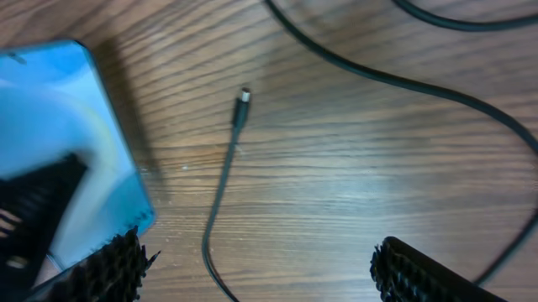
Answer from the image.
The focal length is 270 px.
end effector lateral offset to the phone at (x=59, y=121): Left: 12.8 cm.
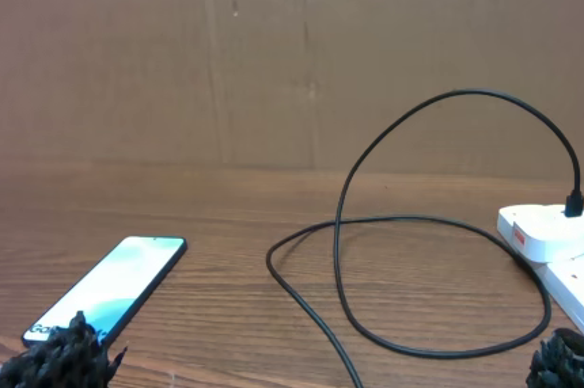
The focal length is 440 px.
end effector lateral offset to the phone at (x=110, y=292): Left: 20.3 cm.
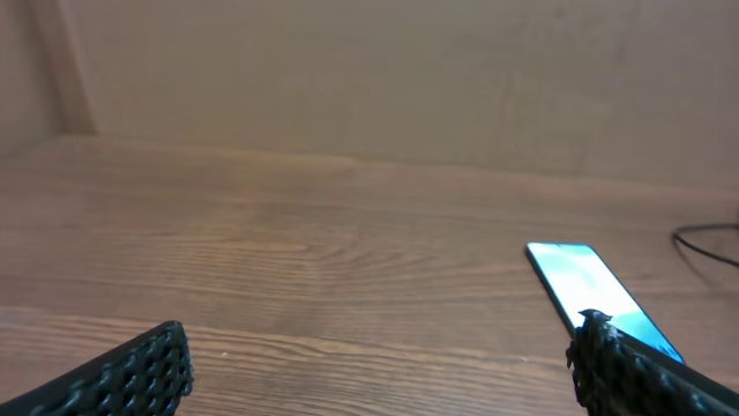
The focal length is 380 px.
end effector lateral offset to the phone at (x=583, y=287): Right: 20.6 cm.
